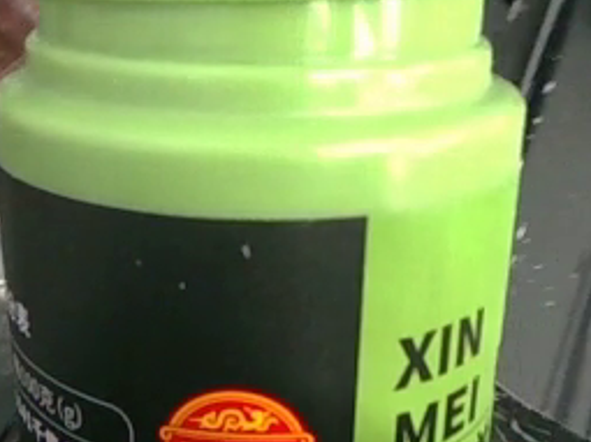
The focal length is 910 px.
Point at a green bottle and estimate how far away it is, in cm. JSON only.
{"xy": [251, 366], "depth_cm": 7.1}
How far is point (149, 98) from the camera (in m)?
0.07
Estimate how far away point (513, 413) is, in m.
0.10
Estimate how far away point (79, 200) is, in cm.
6.9
